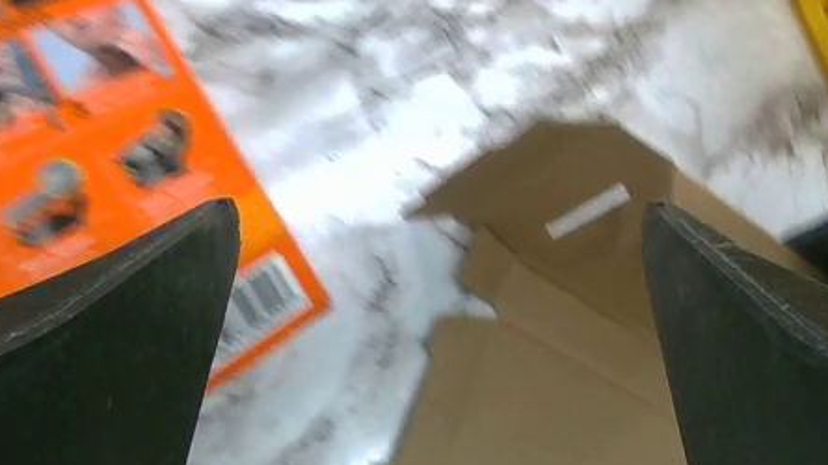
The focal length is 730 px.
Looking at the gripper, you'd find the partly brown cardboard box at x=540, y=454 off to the right in this shot.
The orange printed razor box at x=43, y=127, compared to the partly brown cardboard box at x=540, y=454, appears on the left side in the image.
